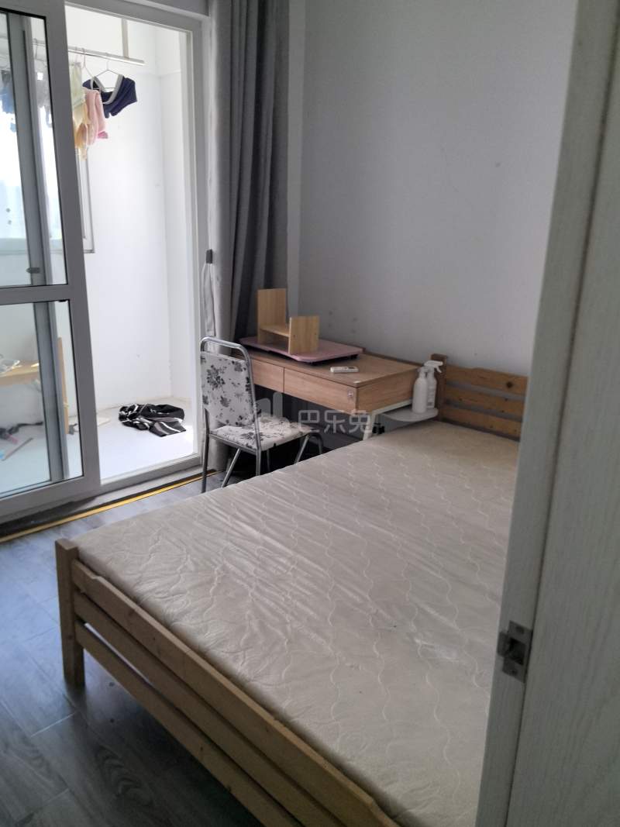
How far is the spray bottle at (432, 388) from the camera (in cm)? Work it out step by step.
Opposite edges: (436, 359), (427, 411)
Actual span: about 26.6 cm
Span in the image = sqrt((436 - 427)^2 + (411 - 359)^2) = 53 px
Focal length: about 650 px
Distance from the camera = focal length * actual span / span in the image = 650 * 26.6 / 53 = 326.2 cm
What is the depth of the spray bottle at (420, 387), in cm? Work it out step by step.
Opposite edges: (422, 366), (420, 413)
Actual span: about 23.2 cm
Span in the image = sqrt((422 - 420)^2 + (413 - 366)^2) = 47 px
Distance from the camera = focal length * actual span / span in the image = 650 * 23.2 / 47 = 320.9 cm
